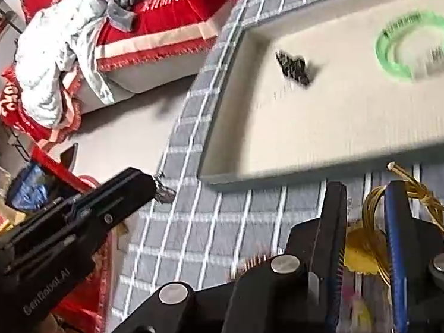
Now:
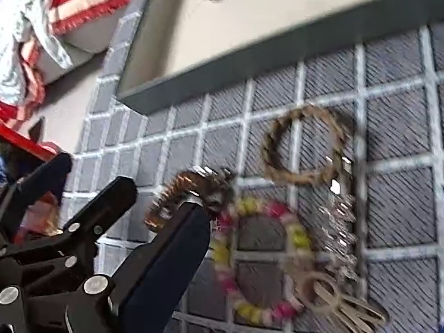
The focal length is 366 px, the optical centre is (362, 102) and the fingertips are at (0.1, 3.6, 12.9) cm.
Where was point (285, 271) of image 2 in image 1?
out of view
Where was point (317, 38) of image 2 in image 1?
[381, 161]
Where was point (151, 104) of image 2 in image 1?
[230, 187]
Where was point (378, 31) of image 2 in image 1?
[432, 158]
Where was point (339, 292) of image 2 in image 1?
out of view
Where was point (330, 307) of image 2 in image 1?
out of view
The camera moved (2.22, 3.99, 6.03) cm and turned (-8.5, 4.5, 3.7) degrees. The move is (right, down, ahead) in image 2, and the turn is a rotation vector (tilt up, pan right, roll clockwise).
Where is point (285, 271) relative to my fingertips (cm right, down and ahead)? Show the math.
Match in image 1: out of view, so can't triangulate
Depth by eye ≈ 15.5 cm
Right of the camera ≈ -3.6 cm
Down from the camera ≈ 7.9 cm
Offset = (right, down, depth) - fingertips = (-3.6, 7.9, 15.5) - (0.1, 3.6, 12.9) = (-3.7, 4.3, 2.6) cm
If I closed now, would that point be between the fingertips? no
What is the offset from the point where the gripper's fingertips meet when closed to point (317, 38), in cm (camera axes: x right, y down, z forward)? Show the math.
Match in image 1: (381, 161)
Lens distortion: small
With the camera's turn undone = (381, 161) rotated by (8.5, -4.5, -3.7) degrees = (354, 106)
Shift in y = 106 - 38 = 68 px
Pixels from centre = 106 - 102 = 4 px
Depth = (focal length * move down - pixels from centre * move ahead) / shift = (366 * 3.99 - 4 * 6.03) / 68 = (1460.34 - 24.12) / 68 = 1436.22 / 68 = 21.1 cm
Right of the camera = (x - centre x) * depth / focal length = (317 - 362) * 21.1 / 366 = -2.6 cm
Down from the camera = (y - centre y) * depth / focal length = (38 - 102) * 21.1 / 366 = -3.7 cm
Offset = (right, down, depth) - fingertips = (-2.6, -3.7, 21.1) - (0.1, 3.6, 12.9) = (-2.7, -7.3, 8.2) cm
If I closed now, would that point be between the fingertips? no
